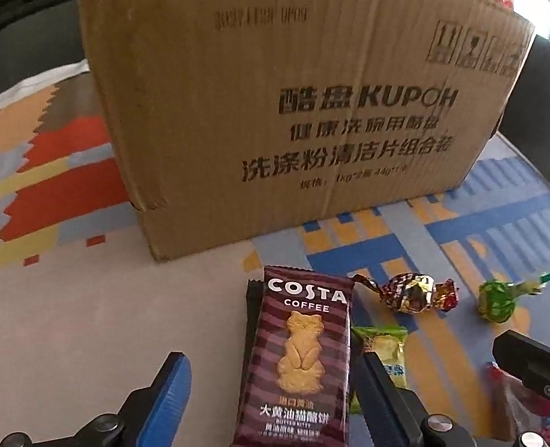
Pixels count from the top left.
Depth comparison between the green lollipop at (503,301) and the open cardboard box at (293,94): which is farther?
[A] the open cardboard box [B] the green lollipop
[B] the green lollipop

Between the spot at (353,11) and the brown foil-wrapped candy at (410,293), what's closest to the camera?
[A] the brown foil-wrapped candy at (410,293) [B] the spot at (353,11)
[B] the spot at (353,11)

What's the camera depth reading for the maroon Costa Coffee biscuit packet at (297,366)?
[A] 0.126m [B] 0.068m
[A] 0.126m

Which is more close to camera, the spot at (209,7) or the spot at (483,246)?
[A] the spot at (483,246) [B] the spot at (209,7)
[B] the spot at (209,7)

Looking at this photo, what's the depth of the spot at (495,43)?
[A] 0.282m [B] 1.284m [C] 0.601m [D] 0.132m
[D] 0.132m

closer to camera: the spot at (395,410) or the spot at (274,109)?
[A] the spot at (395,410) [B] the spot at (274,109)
[A] the spot at (395,410)

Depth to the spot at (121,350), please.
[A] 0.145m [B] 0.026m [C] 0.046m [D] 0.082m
[A] 0.145m

